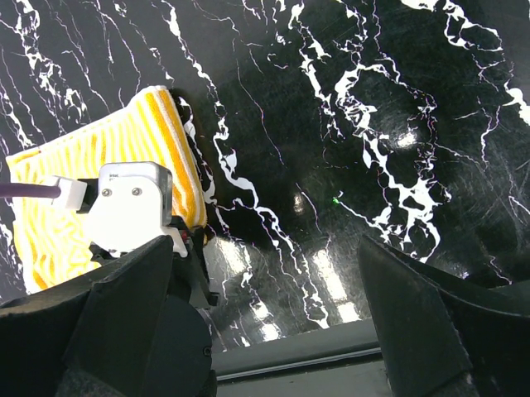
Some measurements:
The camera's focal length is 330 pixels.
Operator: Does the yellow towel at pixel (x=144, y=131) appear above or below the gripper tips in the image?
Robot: In the image, the yellow towel at pixel (x=144, y=131) is above the gripper tips.
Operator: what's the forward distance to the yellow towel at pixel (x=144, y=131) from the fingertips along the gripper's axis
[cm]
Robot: Still 19.7 cm.
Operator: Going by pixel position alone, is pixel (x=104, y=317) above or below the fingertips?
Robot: Pixel (x=104, y=317) appears below the fingertips in the image.
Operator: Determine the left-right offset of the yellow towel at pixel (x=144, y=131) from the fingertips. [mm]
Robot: It's 129 mm to the left.
